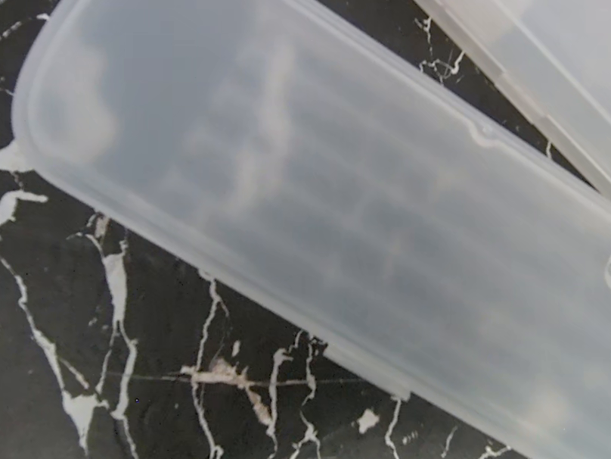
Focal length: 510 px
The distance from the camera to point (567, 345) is 13.8 centimeters.
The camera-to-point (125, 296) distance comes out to 14.4 centimeters.
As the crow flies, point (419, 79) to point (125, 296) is 9.9 centimeters.
